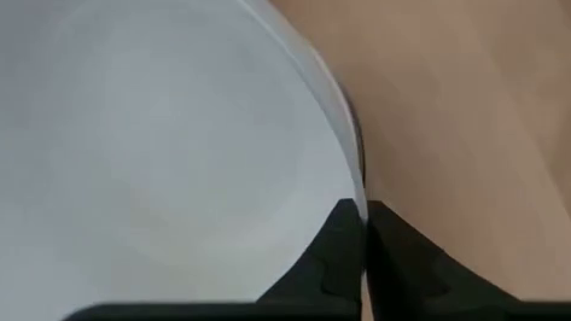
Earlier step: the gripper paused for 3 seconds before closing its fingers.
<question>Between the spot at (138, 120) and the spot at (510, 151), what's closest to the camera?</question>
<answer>the spot at (138, 120)</answer>
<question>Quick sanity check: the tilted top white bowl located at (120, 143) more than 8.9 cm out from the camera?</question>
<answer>yep</answer>
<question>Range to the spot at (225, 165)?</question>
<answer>14.3 cm</answer>
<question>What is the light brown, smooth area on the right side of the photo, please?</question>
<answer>It appears to be a wooden surface, such as a tabletop.</answer>
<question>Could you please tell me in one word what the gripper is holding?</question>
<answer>Bowl</answer>
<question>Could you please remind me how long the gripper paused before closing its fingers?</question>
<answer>3 seconds</answer>
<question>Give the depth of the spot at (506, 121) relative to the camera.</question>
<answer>22.8 cm</answer>
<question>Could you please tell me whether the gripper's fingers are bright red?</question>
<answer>No, they're black.</answer>
